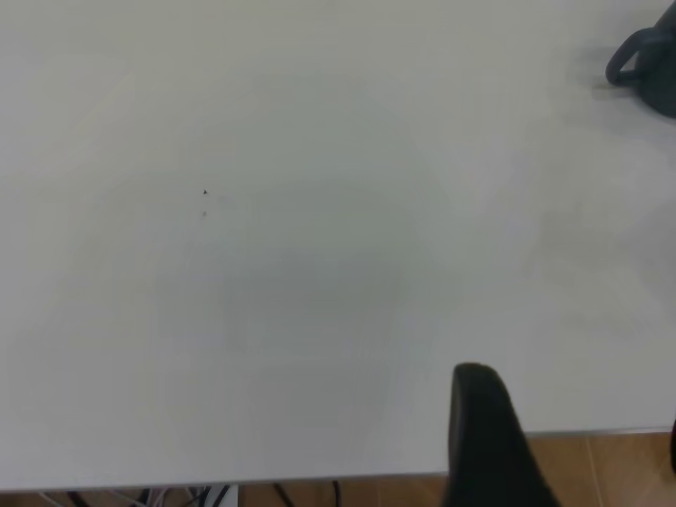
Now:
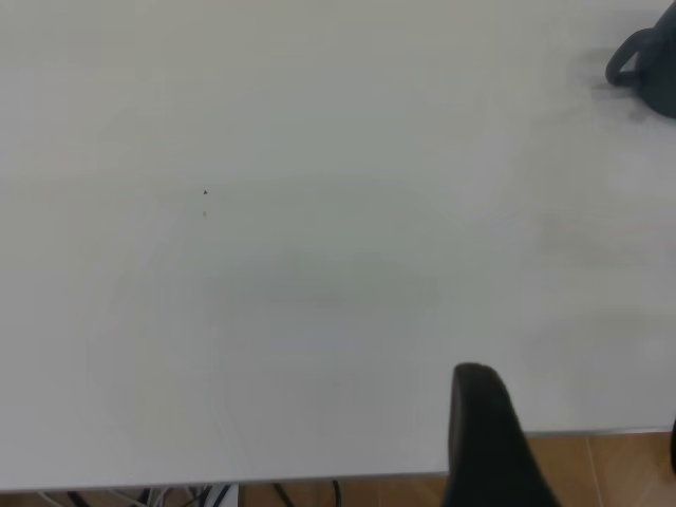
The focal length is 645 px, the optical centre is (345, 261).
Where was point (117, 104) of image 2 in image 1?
[118, 103]
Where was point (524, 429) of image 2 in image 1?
[524, 429]
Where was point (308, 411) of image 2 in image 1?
[309, 411]
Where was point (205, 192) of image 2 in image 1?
[205, 192]
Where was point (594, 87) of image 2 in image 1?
[594, 86]
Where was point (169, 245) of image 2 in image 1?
[170, 245]
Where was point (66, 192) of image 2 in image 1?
[66, 192]
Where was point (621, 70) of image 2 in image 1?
[621, 70]
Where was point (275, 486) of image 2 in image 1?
[275, 486]
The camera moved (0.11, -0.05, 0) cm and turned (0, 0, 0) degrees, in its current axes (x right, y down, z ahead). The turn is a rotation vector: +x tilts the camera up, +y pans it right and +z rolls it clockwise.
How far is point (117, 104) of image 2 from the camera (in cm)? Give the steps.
Match in image 1: (118, 103)
Lens distortion: small
Corrected for the turn = (118, 103) rotated by (0, 0, 0) degrees = (118, 103)
Disparity in x = 118 - 117 = 1 px, too small to triangulate
Depth by eye ~ 59.3 cm
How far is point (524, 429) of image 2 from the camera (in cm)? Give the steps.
Match in image 1: (524, 429)
Lens distortion: small
Corrected for the turn = (524, 429) rotated by (0, 0, 0) degrees = (524, 429)
Disparity in x = 524 - 524 = 0 px, too small to triangulate
Depth by eye ~ 45.8 cm
